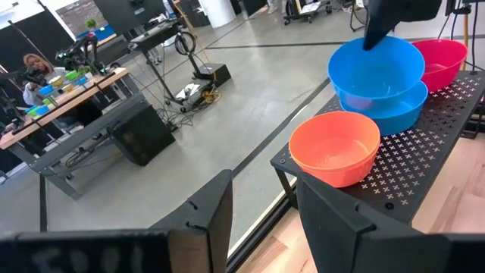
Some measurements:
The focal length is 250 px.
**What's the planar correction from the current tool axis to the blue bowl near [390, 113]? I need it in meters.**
The gripper should go 0.193 m right and 0.027 m down.

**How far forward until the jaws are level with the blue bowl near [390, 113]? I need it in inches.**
It's 9.3 in.

